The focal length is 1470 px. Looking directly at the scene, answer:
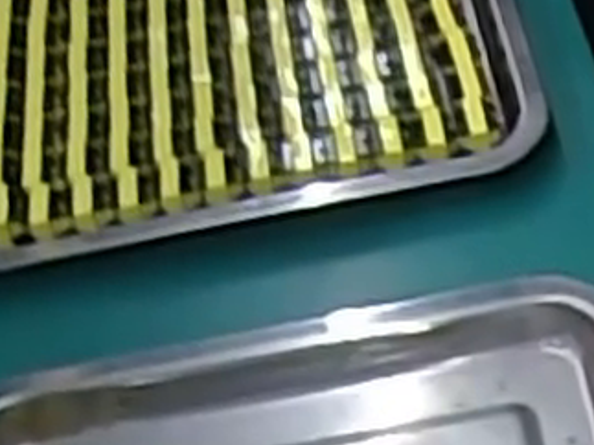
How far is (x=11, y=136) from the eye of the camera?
0.75 metres

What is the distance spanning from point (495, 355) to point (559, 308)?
3.4 centimetres

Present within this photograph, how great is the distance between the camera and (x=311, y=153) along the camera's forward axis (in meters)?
0.70

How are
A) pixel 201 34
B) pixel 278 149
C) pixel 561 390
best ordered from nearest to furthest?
pixel 561 390, pixel 278 149, pixel 201 34

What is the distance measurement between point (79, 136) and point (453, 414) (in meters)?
0.25

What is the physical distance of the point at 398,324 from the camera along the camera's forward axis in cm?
63.3

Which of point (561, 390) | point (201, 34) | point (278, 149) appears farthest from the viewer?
point (201, 34)

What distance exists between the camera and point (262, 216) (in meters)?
0.69

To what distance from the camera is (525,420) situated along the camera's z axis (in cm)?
60.4

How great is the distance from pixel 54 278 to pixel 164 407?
0.349ft

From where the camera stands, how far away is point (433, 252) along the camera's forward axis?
28.30 inches

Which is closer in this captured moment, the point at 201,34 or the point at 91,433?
the point at 91,433

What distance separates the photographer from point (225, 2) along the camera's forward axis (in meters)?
0.80

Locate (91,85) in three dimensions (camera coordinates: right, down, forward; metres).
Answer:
(-0.105, -0.070, 0.771)

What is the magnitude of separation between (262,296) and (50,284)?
0.331 ft

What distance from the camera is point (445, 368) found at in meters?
0.62

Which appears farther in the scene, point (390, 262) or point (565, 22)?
point (565, 22)

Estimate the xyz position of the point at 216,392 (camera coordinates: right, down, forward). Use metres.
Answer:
(-0.034, 0.073, 0.638)

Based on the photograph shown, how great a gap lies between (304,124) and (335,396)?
0.15 m

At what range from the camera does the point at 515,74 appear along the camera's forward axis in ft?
2.39

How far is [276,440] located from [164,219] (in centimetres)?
12.7

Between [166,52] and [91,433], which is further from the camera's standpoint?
[166,52]

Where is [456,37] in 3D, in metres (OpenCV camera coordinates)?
(0.080, -0.093, 0.736)
